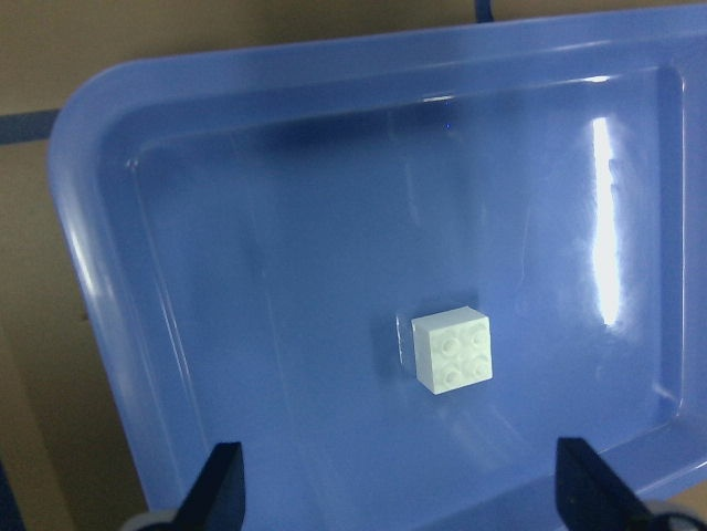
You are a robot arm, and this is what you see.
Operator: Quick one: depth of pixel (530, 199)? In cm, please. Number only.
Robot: 26.0
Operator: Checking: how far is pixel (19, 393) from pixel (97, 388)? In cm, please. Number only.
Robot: 2.8
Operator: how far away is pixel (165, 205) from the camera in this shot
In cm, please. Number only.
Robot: 20.2
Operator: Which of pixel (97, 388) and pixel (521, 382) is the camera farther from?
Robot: pixel (521, 382)
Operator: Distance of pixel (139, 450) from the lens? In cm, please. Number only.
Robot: 18.7
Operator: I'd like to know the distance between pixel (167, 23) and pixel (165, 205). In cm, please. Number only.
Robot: 6.8
